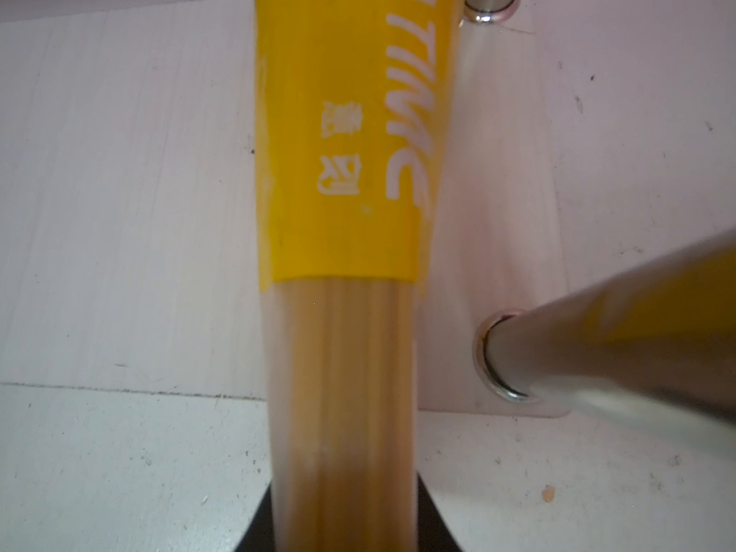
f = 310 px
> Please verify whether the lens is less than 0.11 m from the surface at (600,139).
No.
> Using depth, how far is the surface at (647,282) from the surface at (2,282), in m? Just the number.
0.236
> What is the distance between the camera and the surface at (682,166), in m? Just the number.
0.203
